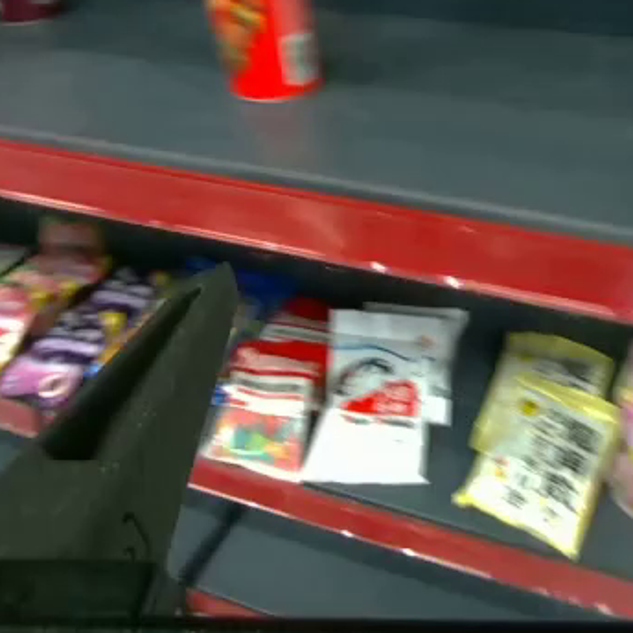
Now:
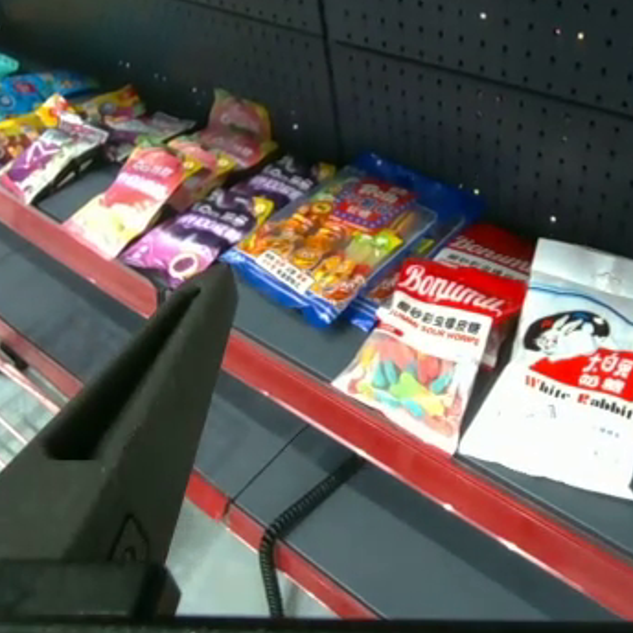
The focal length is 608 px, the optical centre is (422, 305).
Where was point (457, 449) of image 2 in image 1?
[301, 479]
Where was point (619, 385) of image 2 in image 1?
[402, 407]
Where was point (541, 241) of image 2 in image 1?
[337, 312]
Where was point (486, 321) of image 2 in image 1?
[304, 380]
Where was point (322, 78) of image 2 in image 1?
hidden
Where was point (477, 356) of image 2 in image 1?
[302, 408]
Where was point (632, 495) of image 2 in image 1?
[424, 480]
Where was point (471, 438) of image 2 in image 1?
[310, 468]
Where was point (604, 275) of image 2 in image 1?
[385, 327]
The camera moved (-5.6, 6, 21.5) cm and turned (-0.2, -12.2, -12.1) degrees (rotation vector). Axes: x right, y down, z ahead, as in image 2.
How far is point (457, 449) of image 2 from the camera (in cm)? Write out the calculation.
Match in image 1: (301, 479)
Lens distortion: small
Corrected for the turn = (301, 479) rotated by (0.2, 12.2, 12.1) degrees = (399, 457)
Disparity in x = 399 − 457 = -58 px
Pixels from centre = 399 − 422 = -23 px
Depth = (focal length × move right − pixels from centre × move ahead) ÷ disparity = (608 × (-5.6) − (-23) × 21.5) ÷ (-58) = (-3404.8 − (-494.5)) ÷ (-58) = -2910.3 ÷ (-58) = 50.2 cm
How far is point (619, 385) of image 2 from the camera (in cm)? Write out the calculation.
Match in image 1: (402, 407)
Lens distortion: small
Corrected for the turn = (402, 407) rotated by (0.2, 12.2, 12.1) degrees = (510, 413)
Disparity in x = 510 − 619 = -109 px
Pixels from centre = 510 − 422 = 88 px
Depth = (focal length × move right − pixels from centre × move ahead) ÷ disparity = (608 × (-5.6) − 88 × 21.5) ÷ (-109) = (-3404.8 − 1892) ÷ (-109) = -5296.8 ÷ (-109) = 48.6 cm
